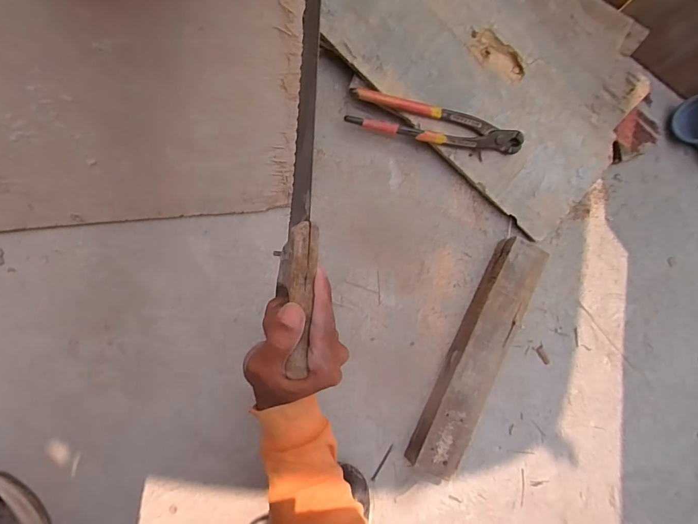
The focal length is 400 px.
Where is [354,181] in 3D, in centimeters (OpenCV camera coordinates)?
(0.8, -10.5, 51.5)

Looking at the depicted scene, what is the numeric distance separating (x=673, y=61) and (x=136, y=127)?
725 millimetres

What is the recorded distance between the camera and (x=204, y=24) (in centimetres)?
31.8

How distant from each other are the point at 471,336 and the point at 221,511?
370 mm

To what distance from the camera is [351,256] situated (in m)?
0.515

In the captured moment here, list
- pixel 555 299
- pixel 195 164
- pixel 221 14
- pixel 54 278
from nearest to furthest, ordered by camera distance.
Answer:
pixel 221 14, pixel 195 164, pixel 54 278, pixel 555 299

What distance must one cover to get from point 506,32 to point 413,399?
1.545ft

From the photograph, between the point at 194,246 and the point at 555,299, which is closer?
the point at 194,246

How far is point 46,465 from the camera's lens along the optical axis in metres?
0.457

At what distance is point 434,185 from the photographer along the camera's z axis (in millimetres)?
535

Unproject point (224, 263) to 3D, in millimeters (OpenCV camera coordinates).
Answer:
(-154, 2, 495)

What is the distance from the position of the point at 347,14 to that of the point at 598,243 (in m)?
0.465

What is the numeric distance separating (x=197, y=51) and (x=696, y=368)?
0.772 meters

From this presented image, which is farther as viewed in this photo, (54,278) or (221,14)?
(54,278)

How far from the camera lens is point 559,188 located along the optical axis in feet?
1.708

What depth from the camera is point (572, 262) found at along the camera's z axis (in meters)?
0.566

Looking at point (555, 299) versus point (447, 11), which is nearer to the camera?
point (447, 11)

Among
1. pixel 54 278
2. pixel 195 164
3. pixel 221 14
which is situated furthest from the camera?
pixel 54 278

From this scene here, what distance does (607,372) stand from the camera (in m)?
0.565

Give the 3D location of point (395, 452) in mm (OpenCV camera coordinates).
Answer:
(59, 244, 507)

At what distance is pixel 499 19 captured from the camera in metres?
0.468

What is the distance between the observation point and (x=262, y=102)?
0.382 metres

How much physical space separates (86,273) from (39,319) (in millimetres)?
73
